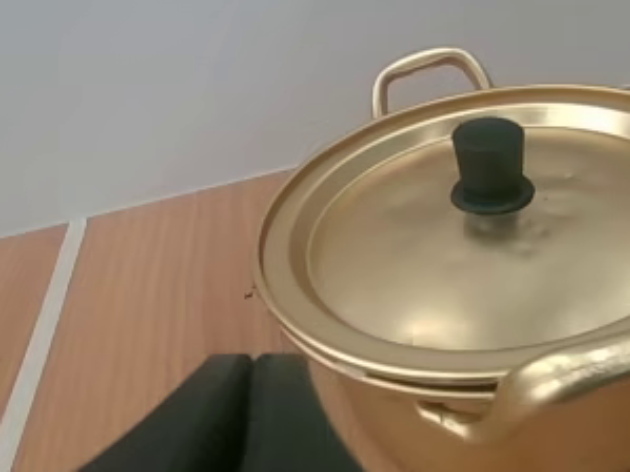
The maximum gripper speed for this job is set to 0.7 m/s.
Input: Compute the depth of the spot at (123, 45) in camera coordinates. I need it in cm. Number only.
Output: 44.5
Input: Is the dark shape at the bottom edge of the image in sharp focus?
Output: No, it is blurry.
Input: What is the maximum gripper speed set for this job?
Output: 0.7 m/s.
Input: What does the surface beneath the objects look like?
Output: Brown wood-grain with a pale stripe.
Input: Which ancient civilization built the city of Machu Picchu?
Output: Machu Picchu was built by the Inca civilization.
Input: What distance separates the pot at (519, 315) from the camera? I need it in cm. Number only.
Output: 22.7
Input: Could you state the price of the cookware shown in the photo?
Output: The price cannot be determined from the photo.
